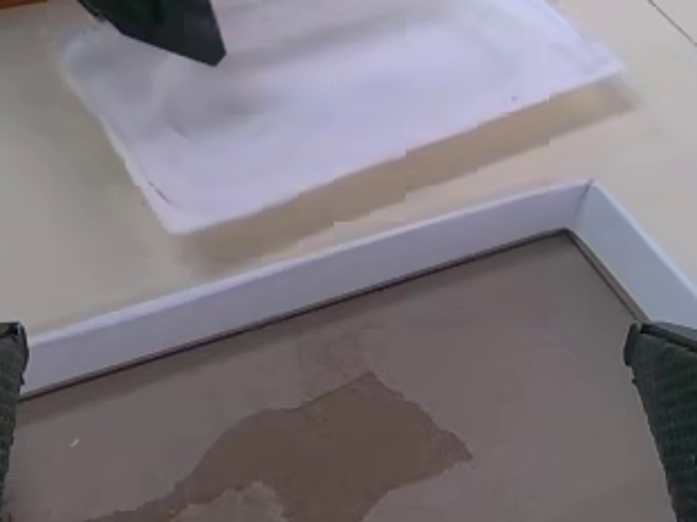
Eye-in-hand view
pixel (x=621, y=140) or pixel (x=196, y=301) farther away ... pixel (x=621, y=140)
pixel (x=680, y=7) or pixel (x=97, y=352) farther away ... pixel (x=680, y=7)
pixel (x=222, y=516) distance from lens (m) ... 0.213
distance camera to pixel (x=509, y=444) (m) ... 0.240
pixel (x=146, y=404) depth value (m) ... 0.227
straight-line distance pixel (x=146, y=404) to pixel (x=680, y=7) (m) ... 0.295
